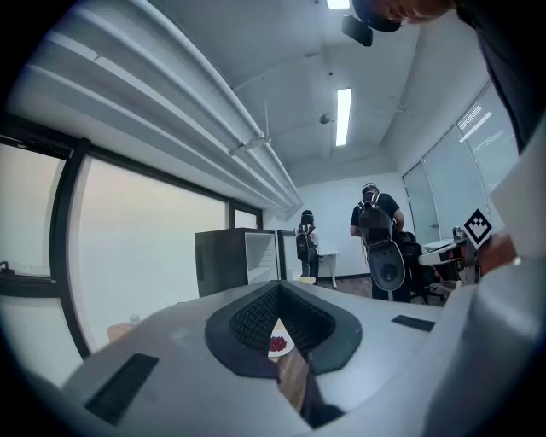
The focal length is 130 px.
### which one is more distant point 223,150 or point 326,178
point 326,178

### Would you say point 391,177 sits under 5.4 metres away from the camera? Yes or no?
yes

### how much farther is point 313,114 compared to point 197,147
about 1.02 metres

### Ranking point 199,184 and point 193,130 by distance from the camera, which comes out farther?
point 199,184

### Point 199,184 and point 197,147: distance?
about 0.42 metres

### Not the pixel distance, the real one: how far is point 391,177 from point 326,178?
about 1.81 metres

